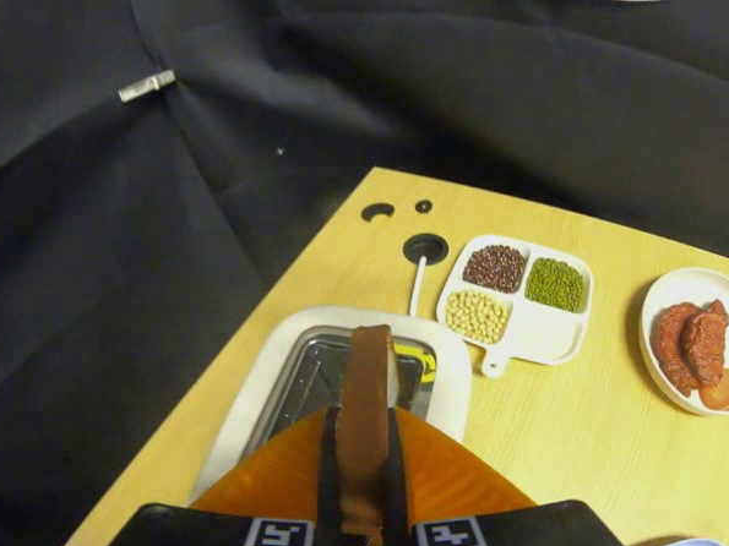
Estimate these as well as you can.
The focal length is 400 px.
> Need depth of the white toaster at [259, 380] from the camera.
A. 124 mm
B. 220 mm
B. 220 mm
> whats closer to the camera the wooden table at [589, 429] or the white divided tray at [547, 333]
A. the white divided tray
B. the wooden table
B. the wooden table
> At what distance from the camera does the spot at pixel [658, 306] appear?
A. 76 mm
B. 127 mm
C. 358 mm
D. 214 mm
C. 358 mm
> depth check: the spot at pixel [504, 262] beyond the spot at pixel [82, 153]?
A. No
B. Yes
A. No
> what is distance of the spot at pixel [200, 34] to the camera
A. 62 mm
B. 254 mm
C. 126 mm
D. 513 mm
D. 513 mm
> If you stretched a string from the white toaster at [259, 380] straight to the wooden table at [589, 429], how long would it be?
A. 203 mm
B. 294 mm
B. 294 mm
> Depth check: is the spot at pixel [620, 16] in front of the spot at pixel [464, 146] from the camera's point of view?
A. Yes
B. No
A. Yes
